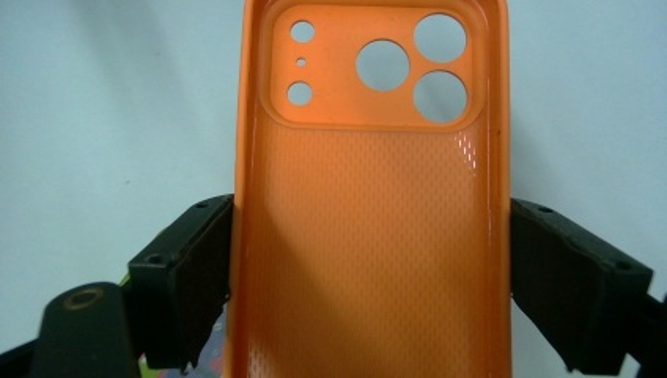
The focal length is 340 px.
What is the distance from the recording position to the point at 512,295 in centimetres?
8.4

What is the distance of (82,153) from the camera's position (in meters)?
0.179

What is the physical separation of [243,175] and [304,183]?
16mm

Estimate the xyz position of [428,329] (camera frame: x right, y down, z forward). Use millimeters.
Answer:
(24, 36, 86)

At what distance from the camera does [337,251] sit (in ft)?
0.291

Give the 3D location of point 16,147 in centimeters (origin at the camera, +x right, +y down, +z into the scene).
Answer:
(-16.9, -2.2, 18.1)

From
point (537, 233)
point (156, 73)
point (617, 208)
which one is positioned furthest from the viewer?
point (156, 73)

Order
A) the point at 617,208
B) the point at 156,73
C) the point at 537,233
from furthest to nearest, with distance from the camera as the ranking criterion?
the point at 156,73
the point at 617,208
the point at 537,233

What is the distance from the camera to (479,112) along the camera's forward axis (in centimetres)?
9.0

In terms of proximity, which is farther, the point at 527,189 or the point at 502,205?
the point at 527,189

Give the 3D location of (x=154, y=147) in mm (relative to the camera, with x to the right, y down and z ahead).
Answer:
(-93, -22, 178)

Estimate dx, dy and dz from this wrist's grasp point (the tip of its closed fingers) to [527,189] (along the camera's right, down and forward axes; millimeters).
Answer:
(87, -6, 56)

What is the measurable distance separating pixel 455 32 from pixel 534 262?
0.154 metres

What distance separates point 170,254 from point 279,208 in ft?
0.107

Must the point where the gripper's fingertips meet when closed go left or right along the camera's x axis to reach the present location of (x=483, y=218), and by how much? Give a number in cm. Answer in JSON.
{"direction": "right", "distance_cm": 3.0}

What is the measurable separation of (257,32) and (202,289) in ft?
0.218

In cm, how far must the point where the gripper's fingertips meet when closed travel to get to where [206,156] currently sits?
10.0

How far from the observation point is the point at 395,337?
0.086 meters

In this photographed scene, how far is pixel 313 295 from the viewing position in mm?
88

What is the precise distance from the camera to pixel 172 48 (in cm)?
19.1

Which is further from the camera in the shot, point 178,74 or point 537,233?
point 178,74

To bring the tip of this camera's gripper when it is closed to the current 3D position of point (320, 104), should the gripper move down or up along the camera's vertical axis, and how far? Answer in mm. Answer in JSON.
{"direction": "up", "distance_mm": 29}

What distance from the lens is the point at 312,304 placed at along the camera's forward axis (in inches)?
3.46

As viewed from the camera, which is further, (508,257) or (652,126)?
(652,126)

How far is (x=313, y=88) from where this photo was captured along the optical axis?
3.62 inches

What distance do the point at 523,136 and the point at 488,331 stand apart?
124 mm

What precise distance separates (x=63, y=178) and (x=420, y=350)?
191 mm
